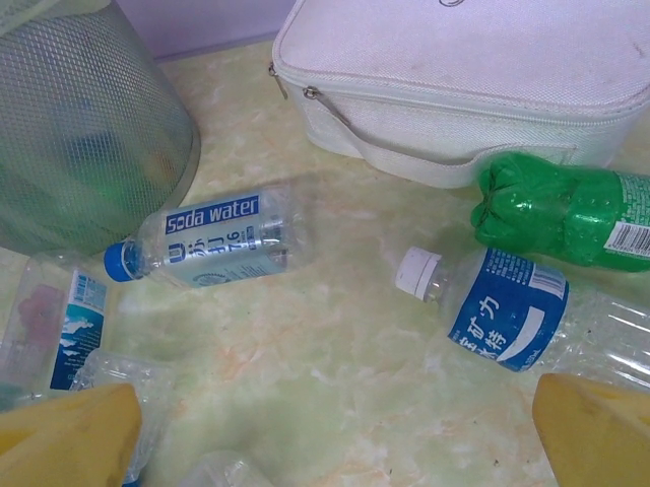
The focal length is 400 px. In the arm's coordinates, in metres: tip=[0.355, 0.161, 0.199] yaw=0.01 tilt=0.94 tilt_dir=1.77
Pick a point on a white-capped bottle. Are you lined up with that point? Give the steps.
White-capped bottle: at (507, 309)
Where the gripper would land if lowered vertically: (406, 429)
Gap right in the picture: about 0.065 m
Gap up in the picture: about 0.053 m
Picture right, in the arm's axes = (cos(yaw), sin(yaw)) = (cos(0.01), sin(0.01)) = (1.000, 0.010)
Picture up, in the arm's axes = (-sin(yaw), cos(yaw)) = (-0.010, 1.000)
Move = gap right * picture right + gap up * picture up = 0.065 * (1.000, 0.010) + 0.053 * (-0.010, 1.000) = (0.064, 0.054) m
New position = tip + move = (0.355, 0.161) + (0.064, 0.054) = (0.419, 0.215) m
Distance to move = sqrt(0.064^2 + 0.054^2) = 0.084 m
Lined up (within 0.02 m)? 0.084 >= 0.02, so no
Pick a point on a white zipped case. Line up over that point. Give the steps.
White zipped case: at (457, 71)
Where the gripper would land if lowered vertically: (406, 429)
Gap right in the picture: about 0.061 m
Gap up in the picture: about 0.196 m
Picture right, in the arm's axes = (cos(yaw), sin(yaw)) = (cos(0.01), sin(0.01)) = (1.000, 0.010)
Picture up, in the arm's axes = (-sin(yaw), cos(yaw)) = (-0.010, 1.000)
Move = gap right * picture right + gap up * picture up = 0.061 * (1.000, 0.010) + 0.196 * (-0.010, 1.000) = (0.059, 0.197) m
New position = tip + move = (0.355, 0.161) + (0.059, 0.197) = (0.414, 0.358) m
Distance to move = sqrt(0.059^2 + 0.197^2) = 0.206 m
Lined up already (within 0.02 m)? 0.206 >= 0.02, so no
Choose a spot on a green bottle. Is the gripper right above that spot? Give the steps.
Green bottle: at (570, 214)
Where the gripper would land if lowered vertically: (406, 429)
Gap right in the picture: about 0.109 m
Gap up in the picture: about 0.106 m
Picture right, in the arm's axes = (cos(yaw), sin(yaw)) = (cos(0.01), sin(0.01)) = (1.000, 0.010)
Picture up, in the arm's axes = (-sin(yaw), cos(yaw)) = (-0.010, 1.000)
Move = gap right * picture right + gap up * picture up = 0.109 * (1.000, 0.010) + 0.106 * (-0.010, 1.000) = (0.108, 0.107) m
New position = tip + move = (0.355, 0.161) + (0.108, 0.107) = (0.463, 0.268) m
Distance to move = sqrt(0.108^2 + 0.107^2) = 0.152 m
Lined up (within 0.02 m)? 0.152 >= 0.02, so no
